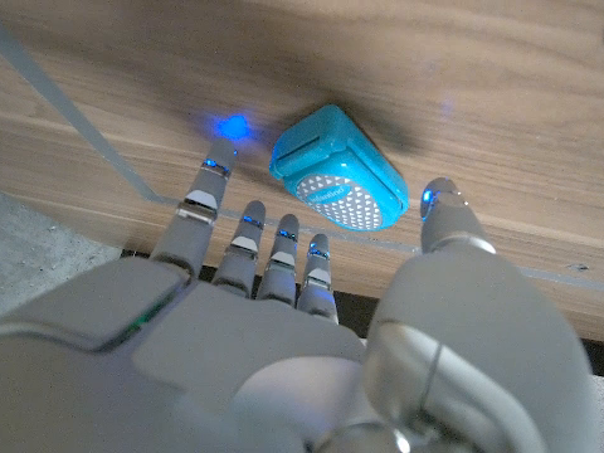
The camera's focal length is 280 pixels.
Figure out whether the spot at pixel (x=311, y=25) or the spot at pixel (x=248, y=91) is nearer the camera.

spot at pixel (x=311, y=25)

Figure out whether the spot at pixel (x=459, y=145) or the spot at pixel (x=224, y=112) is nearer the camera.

spot at pixel (x=459, y=145)

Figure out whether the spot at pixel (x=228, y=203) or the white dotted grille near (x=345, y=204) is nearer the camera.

white dotted grille near (x=345, y=204)

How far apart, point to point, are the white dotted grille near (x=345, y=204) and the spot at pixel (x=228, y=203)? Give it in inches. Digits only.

5.9

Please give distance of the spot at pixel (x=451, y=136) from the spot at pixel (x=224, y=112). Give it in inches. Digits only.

5.0

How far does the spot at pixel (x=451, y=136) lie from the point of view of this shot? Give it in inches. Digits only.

5.5

